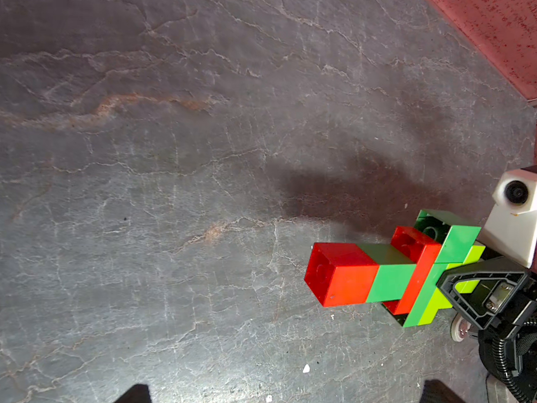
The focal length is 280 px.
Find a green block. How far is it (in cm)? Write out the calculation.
Location: (450, 229)
Edge pixels: (414, 224), (469, 249)
Span in pixels = sqrt((469 - 414)**2 + (249 - 224)**2) = 60 px
Actual span ~ 4.9 cm
Depth = focal length * actual span / span in pixels = 280 * 4.9 / 60 = 22.9 cm
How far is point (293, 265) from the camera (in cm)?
28.4
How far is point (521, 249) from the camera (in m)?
0.26
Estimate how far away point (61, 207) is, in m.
0.18
